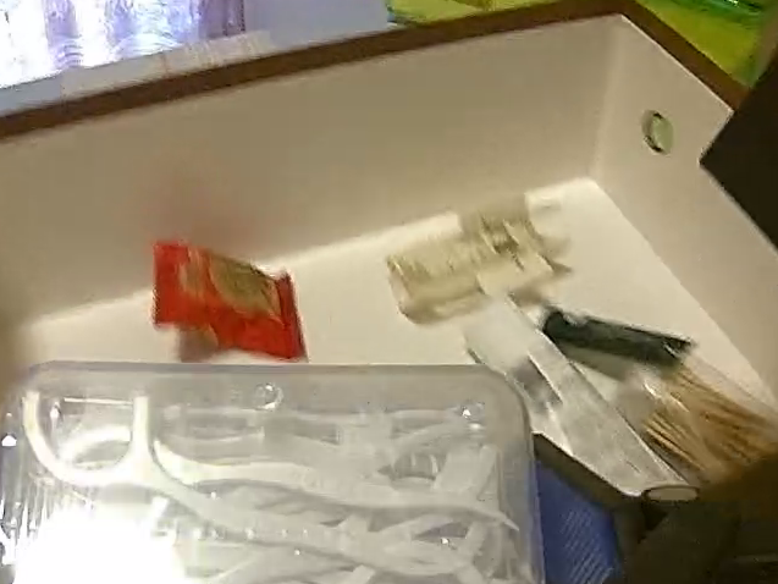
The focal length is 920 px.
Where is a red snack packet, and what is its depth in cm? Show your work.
Location: (219, 296)
Edge pixels: (155, 280), (301, 326)
Span in the image = sqrt((301 - 155)**2 + (326 - 280)**2) = 153 px
Real span ~ 7.0 cm
Distance from the camera = focal length * real span / span in the image = 920 * 7.0 / 153 = 42.1 cm
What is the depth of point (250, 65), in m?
0.380
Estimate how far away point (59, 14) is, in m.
1.436
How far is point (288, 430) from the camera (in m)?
0.136
